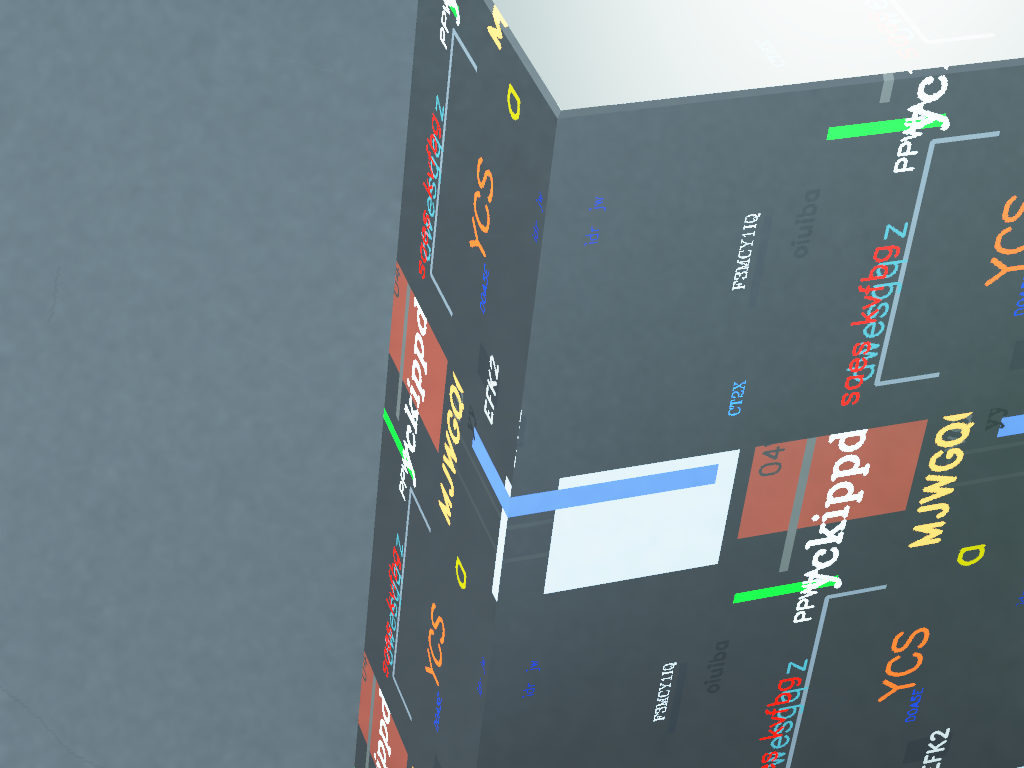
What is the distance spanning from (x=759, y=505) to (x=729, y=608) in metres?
0.02

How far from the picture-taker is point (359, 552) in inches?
25.38

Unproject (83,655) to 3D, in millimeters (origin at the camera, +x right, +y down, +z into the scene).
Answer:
(-98, 62, 609)

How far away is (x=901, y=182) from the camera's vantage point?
41.2cm

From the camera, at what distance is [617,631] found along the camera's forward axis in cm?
45.6

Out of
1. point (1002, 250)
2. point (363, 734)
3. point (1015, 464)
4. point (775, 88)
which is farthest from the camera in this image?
point (363, 734)

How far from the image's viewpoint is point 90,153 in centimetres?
76.4

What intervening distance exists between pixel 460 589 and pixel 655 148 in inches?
4.04

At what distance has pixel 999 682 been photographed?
502mm

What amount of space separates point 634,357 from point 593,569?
0.04 m

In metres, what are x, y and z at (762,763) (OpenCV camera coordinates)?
(0.046, 0.070, 0.493)

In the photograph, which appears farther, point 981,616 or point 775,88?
point 981,616

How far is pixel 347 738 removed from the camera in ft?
1.96

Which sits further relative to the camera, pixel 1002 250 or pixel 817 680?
pixel 817 680

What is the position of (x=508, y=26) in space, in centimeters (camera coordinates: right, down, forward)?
(-0.1, -5.3, 39.8)

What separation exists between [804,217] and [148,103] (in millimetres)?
410

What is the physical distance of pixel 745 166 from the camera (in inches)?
15.71

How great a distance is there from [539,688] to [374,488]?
21.0cm

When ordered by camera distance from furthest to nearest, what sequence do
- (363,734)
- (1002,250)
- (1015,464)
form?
(363,734) > (1015,464) > (1002,250)

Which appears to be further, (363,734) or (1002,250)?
(363,734)

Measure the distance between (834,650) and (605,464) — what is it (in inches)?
2.93

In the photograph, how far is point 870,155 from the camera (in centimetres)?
40.6

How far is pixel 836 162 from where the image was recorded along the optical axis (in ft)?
1.33
